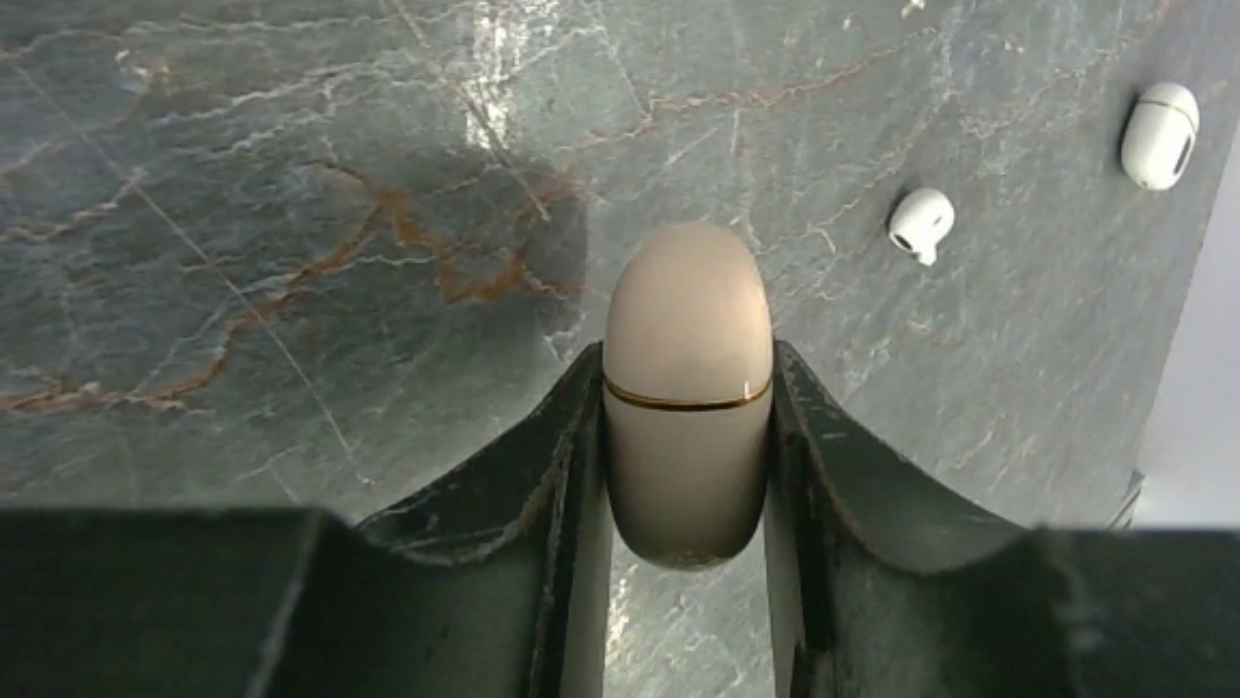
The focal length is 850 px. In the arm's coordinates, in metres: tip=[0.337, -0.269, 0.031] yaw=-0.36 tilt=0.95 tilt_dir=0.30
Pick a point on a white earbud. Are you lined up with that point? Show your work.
White earbud: pixel (926, 216)
Spot straight below the gripper: (609, 328)
Error right in the image: about 0.106 m
Error up in the image: about -0.001 m
Image right, in the arm's axes = (cos(yaw), sin(yaw)) = (cos(-0.36), sin(-0.36)) = (0.936, -0.352)
Image up, in the arm's axes = (-sin(yaw), cos(yaw)) = (0.352, 0.936)
Move = error right * image right + error up * image up = 0.106 * (0.936, -0.352) + (-0.001) * (0.352, 0.936) = (0.099, -0.038) m
Target = tip + move = (0.337, -0.269) + (0.099, -0.038) = (0.436, -0.307) m
Distance to move = sqrt(0.099^2 + (-0.038)^2) = 0.106 m
Lined up (within 0.02 m)? 0.106 >= 0.02, so no
